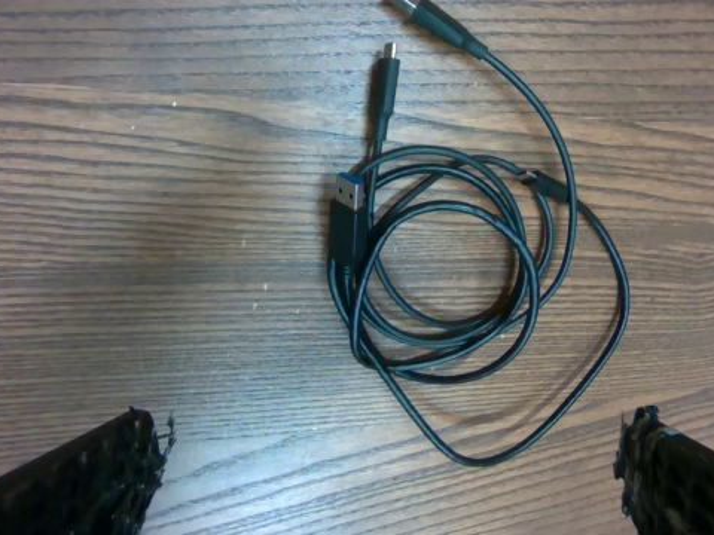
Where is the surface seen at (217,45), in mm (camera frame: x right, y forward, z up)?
(-57, 206, 93)

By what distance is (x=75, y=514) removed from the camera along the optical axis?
0.250 feet

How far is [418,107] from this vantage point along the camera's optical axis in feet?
0.739

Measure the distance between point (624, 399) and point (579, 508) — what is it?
0.258ft

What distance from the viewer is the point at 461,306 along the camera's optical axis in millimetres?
252

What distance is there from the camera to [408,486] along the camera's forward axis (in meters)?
0.271

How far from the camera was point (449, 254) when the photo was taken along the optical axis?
24.4 centimetres

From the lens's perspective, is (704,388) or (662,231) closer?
(662,231)

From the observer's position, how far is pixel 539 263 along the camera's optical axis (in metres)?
0.253

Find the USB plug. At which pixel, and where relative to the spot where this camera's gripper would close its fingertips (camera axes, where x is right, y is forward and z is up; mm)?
(348,202), offset (-10, 107, 61)

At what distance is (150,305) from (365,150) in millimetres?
120

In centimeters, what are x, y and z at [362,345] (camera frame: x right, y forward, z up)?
(0.3, 23.4, -3.8)

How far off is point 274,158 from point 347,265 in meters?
0.058

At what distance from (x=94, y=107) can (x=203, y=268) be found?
0.255ft

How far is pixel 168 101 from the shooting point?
0.208 meters

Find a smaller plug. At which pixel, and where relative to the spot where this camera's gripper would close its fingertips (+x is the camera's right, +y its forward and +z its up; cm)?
[388,60], offset (0.7, 11.6, 12.5)

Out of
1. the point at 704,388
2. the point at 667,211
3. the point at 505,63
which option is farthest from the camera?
the point at 704,388

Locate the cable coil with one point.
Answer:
(354, 297)

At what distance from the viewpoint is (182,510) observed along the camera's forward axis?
9.87 inches

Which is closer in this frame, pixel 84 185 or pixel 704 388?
pixel 84 185
